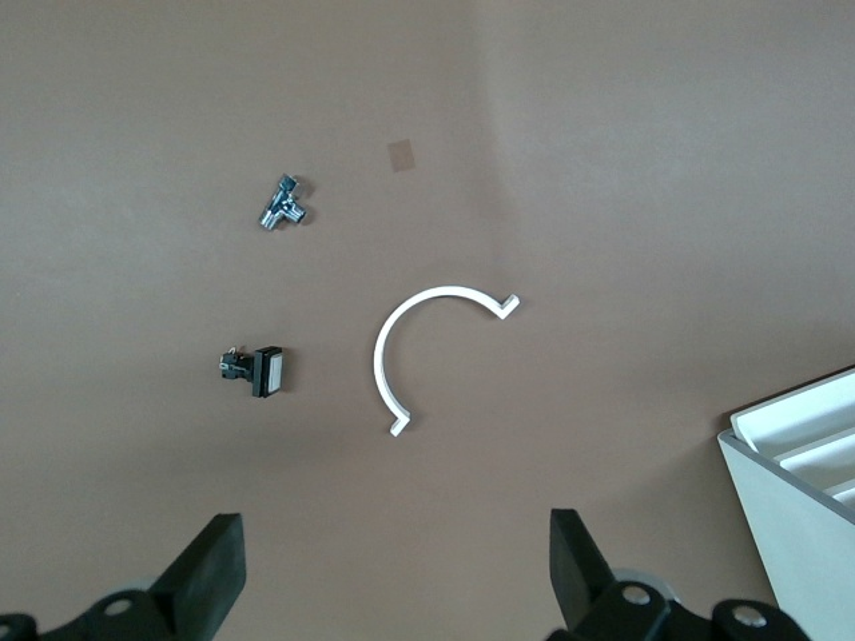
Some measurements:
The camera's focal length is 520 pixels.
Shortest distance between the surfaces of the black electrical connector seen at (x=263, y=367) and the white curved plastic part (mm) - 99 mm
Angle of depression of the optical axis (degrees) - 82 degrees
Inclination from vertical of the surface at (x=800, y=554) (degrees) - 1 degree
